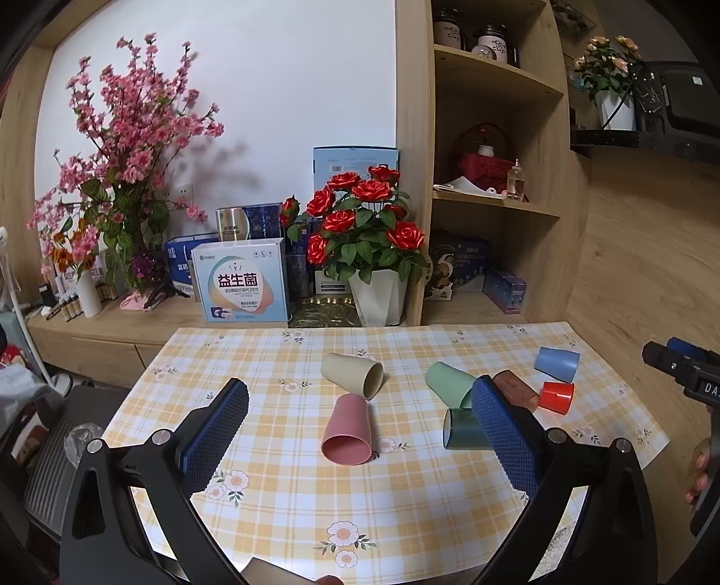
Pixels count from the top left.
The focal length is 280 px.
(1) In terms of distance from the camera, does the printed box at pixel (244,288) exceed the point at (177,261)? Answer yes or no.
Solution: no
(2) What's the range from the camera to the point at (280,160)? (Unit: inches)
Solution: 33.7
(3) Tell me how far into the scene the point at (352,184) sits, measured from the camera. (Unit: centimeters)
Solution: 57.3
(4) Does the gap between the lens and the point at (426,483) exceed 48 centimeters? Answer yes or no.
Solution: no
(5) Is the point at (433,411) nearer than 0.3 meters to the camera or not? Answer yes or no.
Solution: no
